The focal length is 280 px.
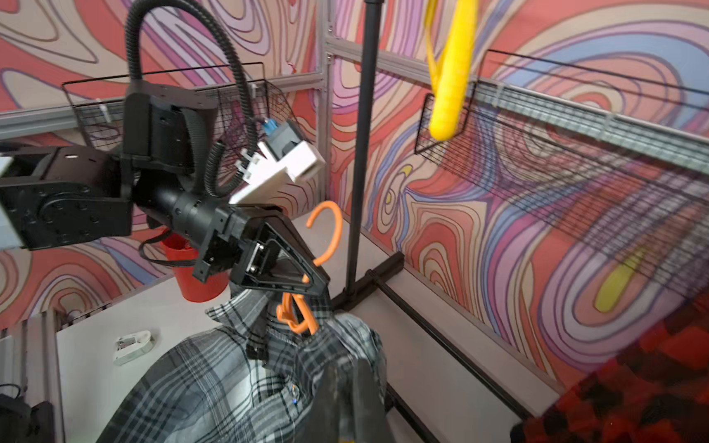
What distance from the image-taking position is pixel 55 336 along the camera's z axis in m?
0.549

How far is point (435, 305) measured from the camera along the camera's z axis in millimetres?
687

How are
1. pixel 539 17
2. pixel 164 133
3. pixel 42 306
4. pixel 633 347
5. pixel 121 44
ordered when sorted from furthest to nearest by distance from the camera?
pixel 42 306 → pixel 121 44 → pixel 539 17 → pixel 633 347 → pixel 164 133

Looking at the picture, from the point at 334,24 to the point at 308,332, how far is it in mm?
714

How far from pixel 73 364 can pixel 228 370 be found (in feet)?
1.625

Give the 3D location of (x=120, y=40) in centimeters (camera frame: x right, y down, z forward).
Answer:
(-40.8, -29.5, 47.2)

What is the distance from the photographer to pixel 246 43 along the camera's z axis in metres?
0.607

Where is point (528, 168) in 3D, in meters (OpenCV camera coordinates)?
(0.316, -0.091, 0.505)

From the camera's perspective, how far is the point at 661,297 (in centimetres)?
42.9

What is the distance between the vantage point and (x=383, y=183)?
791mm

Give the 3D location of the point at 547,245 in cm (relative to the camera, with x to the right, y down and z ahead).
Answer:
(36.5, 4.2, 52.9)

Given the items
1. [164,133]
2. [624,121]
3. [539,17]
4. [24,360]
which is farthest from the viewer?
[24,360]

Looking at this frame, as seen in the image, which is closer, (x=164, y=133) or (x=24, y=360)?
(x=164, y=133)

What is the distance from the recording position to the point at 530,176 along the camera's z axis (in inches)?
19.97

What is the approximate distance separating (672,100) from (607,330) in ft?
1.161

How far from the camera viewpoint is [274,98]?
2.264 ft

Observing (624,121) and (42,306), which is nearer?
(624,121)

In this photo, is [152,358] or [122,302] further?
[122,302]

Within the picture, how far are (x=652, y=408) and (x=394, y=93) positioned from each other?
0.627 meters

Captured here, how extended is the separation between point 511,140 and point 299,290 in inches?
18.33

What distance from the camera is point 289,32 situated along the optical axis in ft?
2.160

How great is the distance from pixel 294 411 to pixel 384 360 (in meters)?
0.083

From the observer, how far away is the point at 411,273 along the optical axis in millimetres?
773
